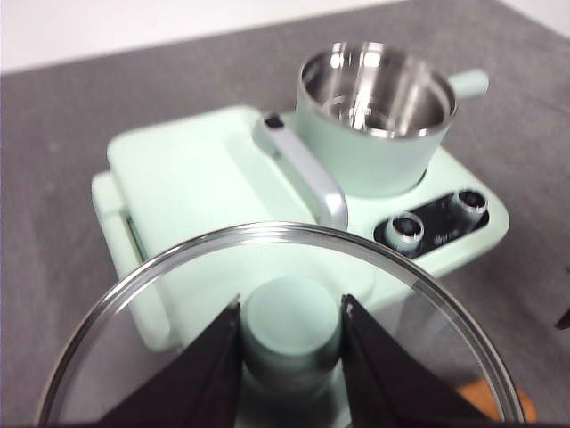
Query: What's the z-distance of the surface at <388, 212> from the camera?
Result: 406 mm.
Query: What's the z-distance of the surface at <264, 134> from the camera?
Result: 377 mm.
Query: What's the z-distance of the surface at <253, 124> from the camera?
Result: 431 mm.
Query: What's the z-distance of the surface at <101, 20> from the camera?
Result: 613 mm.
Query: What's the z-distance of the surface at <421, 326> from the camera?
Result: 174 mm.
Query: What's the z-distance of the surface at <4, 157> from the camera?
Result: 484 mm.
